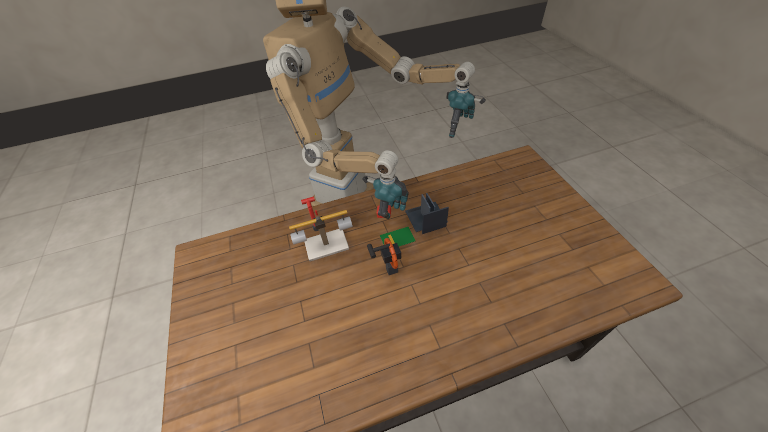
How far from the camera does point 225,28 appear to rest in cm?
423.6

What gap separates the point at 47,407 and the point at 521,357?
2.563 m

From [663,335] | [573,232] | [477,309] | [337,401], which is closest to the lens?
[337,401]

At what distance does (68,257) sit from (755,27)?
5711mm

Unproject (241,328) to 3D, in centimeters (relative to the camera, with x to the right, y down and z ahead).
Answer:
(-54.4, 43.0, 130.0)

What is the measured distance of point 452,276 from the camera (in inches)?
54.84

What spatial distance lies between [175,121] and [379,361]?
3.791m

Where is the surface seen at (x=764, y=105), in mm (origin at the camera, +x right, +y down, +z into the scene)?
(3148, -914, 2817)

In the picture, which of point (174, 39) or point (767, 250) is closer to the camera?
point (767, 250)

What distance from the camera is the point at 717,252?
2.321 metres

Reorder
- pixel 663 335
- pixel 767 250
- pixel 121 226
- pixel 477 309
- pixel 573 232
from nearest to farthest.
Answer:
pixel 477 309
pixel 573 232
pixel 663 335
pixel 767 250
pixel 121 226

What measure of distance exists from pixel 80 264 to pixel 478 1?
5.679 metres

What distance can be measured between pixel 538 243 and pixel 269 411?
4.000 feet

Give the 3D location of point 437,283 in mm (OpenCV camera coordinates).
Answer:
(216, 273, 1376)

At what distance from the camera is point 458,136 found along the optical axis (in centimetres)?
331.1

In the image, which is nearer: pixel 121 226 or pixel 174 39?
pixel 121 226

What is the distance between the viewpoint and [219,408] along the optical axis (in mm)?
1124

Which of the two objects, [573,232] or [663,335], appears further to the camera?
[663,335]

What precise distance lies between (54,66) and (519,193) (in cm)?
528.8

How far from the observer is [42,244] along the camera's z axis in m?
2.718

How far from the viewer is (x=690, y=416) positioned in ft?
5.651

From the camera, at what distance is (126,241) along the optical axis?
2687mm

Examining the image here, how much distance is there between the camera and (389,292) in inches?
53.64
